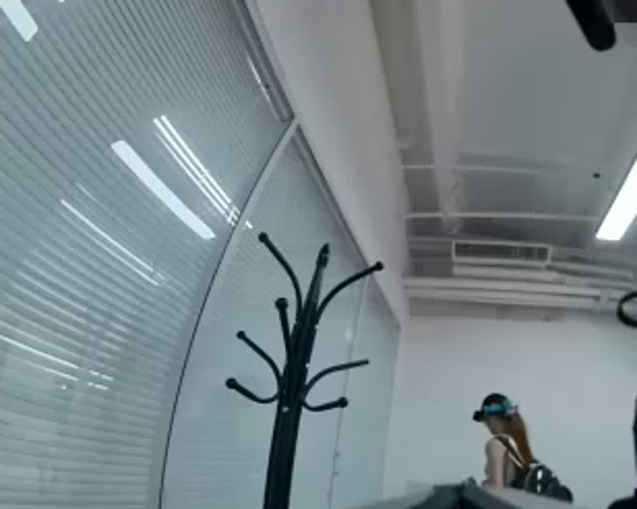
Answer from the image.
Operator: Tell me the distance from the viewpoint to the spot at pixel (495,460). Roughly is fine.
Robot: 1.4 m
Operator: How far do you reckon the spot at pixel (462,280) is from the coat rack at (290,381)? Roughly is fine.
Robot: 2.6 m
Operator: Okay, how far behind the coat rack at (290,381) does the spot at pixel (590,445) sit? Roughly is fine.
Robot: 1.0 m
